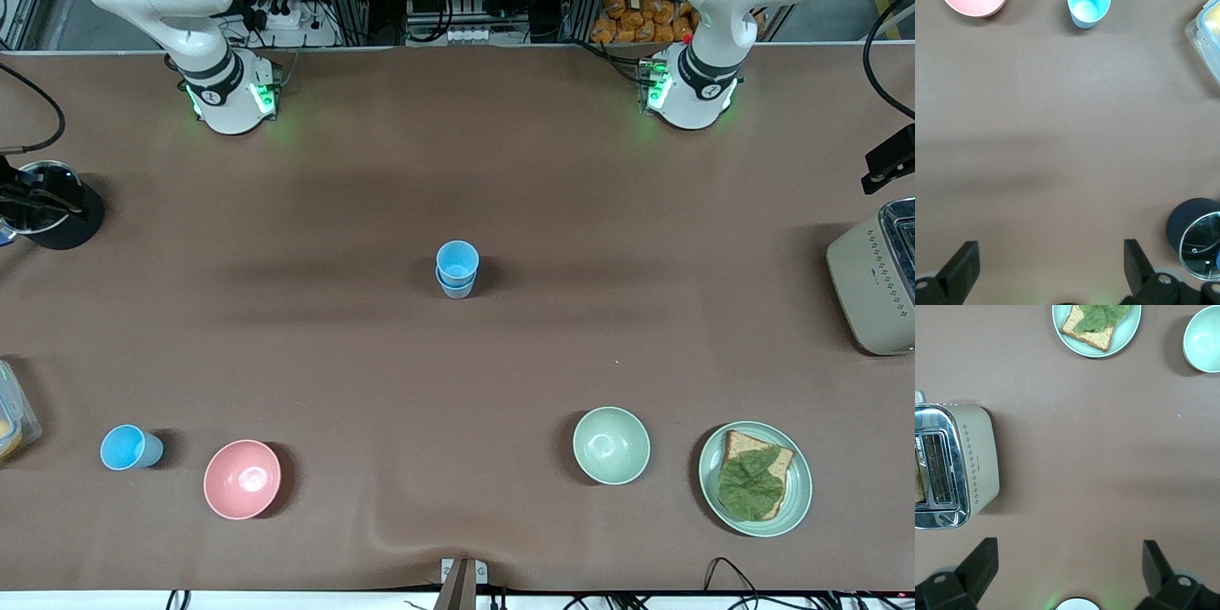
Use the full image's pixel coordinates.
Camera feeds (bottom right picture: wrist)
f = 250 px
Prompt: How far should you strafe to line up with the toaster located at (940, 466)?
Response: 27.5 cm left

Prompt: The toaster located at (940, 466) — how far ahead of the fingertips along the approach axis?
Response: 31.8 cm

